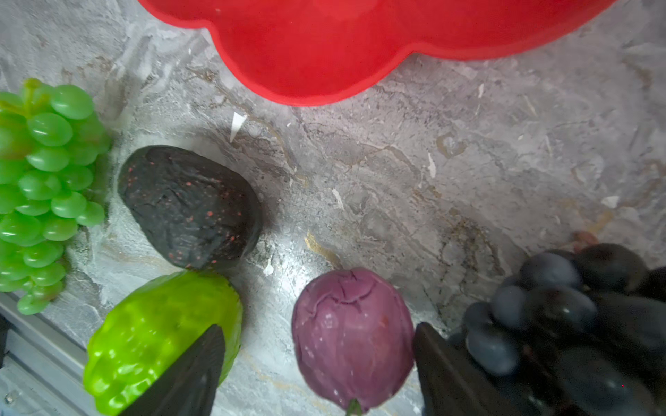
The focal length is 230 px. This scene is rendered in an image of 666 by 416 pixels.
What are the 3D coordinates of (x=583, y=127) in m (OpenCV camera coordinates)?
(0.128, -0.035, 0.113)

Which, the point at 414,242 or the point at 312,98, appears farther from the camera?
the point at 414,242

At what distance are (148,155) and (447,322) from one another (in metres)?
0.19

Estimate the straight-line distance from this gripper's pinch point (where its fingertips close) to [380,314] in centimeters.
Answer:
2.6

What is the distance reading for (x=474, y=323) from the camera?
0.10 m

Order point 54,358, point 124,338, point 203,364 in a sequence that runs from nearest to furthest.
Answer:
point 203,364 → point 124,338 → point 54,358

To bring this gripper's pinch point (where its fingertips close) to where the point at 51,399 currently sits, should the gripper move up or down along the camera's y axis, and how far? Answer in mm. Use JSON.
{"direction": "down", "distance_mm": 129}

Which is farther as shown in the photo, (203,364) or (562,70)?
(562,70)

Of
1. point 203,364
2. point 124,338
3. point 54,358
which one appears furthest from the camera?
point 54,358

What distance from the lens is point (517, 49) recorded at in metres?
0.08

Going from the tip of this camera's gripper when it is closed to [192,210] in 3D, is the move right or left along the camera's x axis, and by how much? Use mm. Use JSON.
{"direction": "left", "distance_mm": 62}

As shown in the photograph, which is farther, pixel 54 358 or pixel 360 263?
pixel 54 358

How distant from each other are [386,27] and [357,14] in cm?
2.6

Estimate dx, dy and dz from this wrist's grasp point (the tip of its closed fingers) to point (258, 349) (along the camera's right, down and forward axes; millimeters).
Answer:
(-45, 46, 72)

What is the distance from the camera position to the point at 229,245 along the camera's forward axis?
118mm

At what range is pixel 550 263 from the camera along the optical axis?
3.64 inches

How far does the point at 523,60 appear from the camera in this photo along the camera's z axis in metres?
0.12

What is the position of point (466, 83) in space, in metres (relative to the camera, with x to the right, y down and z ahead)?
(0.078, -0.061, 0.124)

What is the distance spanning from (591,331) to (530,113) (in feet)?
0.31

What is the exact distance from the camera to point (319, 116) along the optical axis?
145 mm

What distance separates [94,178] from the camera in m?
0.20

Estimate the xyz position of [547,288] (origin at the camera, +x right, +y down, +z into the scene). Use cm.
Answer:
(8.5, 2.9, 8.7)

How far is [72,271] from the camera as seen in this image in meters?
0.21

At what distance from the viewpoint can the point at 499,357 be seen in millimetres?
94

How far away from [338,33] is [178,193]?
0.11 meters

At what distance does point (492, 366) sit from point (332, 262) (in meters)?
0.09

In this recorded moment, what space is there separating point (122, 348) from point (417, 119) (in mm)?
183
